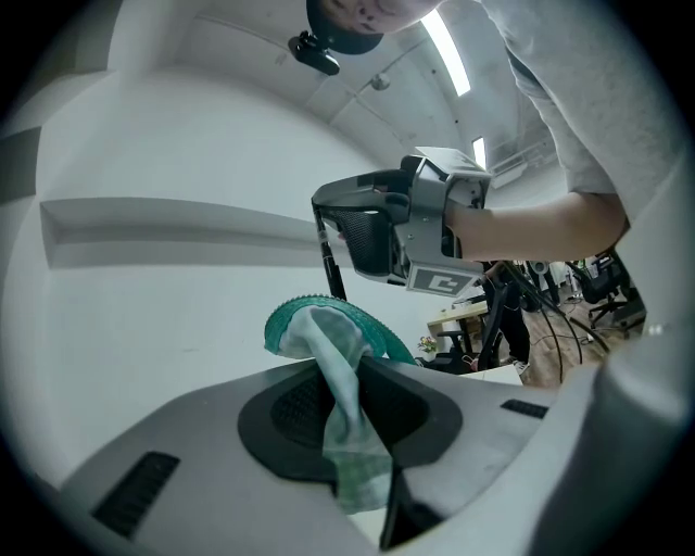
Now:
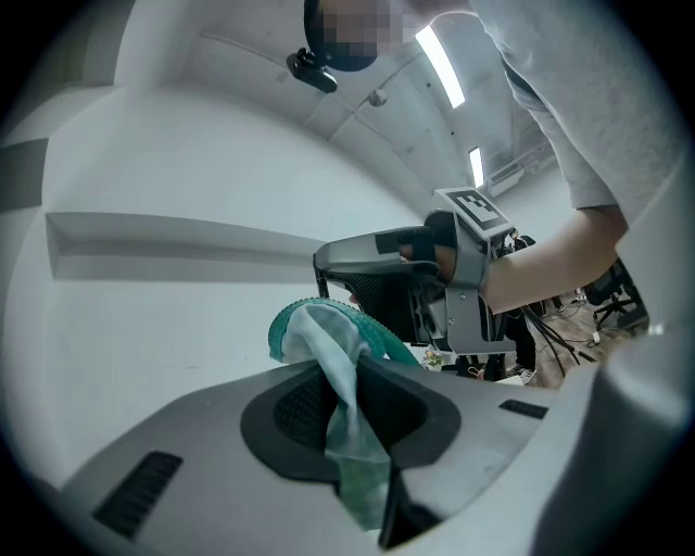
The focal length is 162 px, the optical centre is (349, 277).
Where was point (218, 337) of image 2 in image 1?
[218, 320]
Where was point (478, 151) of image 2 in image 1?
[482, 141]
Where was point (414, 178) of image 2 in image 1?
hidden
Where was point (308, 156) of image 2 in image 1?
[308, 140]
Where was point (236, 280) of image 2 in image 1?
[234, 264]
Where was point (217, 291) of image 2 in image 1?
[216, 275]
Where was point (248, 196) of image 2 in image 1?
[246, 178]
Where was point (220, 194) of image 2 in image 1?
[218, 177]
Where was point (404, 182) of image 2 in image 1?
hidden
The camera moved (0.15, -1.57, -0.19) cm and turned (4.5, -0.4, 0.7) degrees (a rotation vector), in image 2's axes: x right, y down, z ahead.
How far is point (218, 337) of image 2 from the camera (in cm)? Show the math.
Match in image 1: (218, 320)
Lens distortion: too large to triangulate
Estimated depth ≈ 46.6 cm
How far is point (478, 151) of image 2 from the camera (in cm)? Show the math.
Match in image 1: (482, 141)
Lens distortion: too large to triangulate
Estimated depth ≈ 185.8 cm
